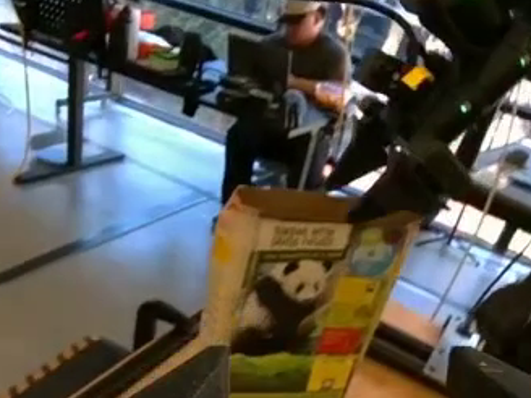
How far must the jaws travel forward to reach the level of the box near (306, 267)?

37.6 cm.

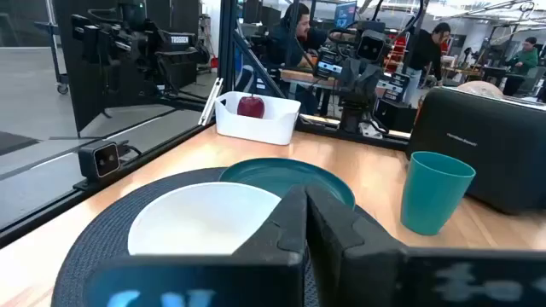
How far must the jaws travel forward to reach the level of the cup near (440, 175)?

21.8 cm.

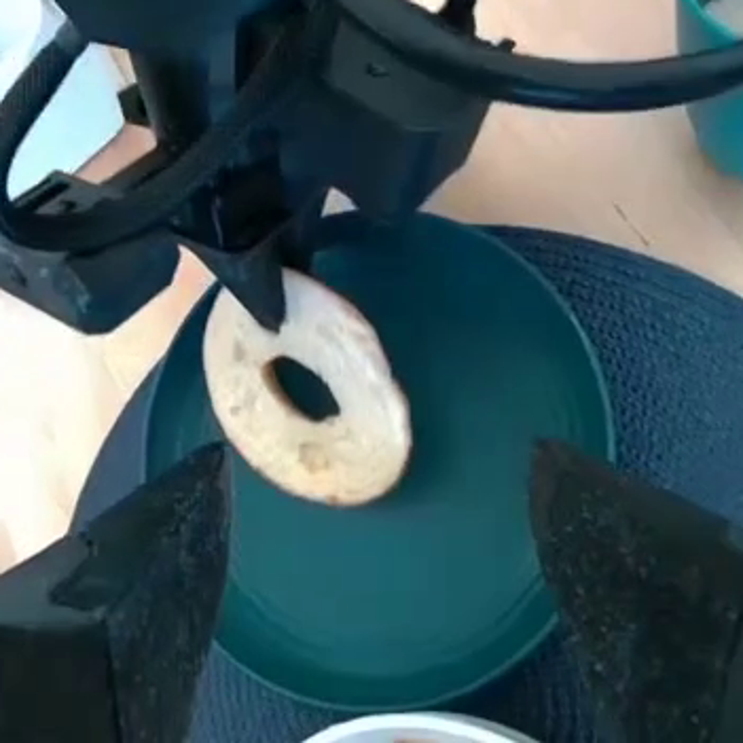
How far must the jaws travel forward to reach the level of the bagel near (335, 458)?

15.5 cm.

